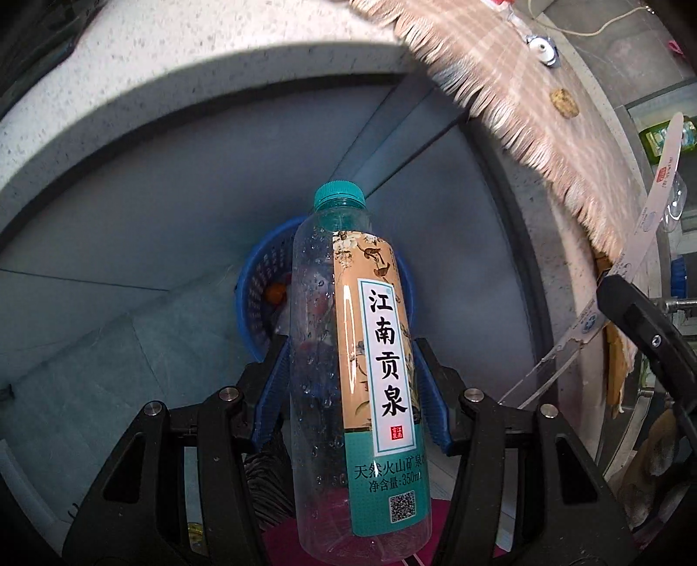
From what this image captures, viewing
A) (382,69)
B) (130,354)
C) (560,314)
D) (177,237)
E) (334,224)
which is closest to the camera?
(334,224)

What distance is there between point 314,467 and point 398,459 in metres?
0.03

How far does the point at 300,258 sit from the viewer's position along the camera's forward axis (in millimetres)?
120

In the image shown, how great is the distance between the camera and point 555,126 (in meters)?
0.15

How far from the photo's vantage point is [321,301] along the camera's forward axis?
10.2 centimetres

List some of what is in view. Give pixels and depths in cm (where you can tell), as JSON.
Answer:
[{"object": "floor", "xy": [127, 355], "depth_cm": 65.5}, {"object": "package", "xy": [644, 243]}, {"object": "blue plastic basket", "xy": [257, 287]}, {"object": "empty clear water bottle", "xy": [361, 370]}]

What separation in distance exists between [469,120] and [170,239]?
0.41 m

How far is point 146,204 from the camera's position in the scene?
7.92 inches

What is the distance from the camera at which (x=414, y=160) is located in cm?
29.3

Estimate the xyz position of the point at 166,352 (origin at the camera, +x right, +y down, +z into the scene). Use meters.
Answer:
(-0.603, 0.255, 0.710)

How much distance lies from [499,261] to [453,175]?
0.10 m

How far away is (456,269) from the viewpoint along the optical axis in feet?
1.01

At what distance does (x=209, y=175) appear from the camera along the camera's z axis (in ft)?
0.73

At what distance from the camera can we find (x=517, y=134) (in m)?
0.13

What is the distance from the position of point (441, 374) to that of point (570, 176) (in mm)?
171

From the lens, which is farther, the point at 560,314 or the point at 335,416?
the point at 560,314

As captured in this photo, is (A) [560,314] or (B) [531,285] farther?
(B) [531,285]

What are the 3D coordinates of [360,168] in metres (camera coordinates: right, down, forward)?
(0.018, -0.172, 0.408)
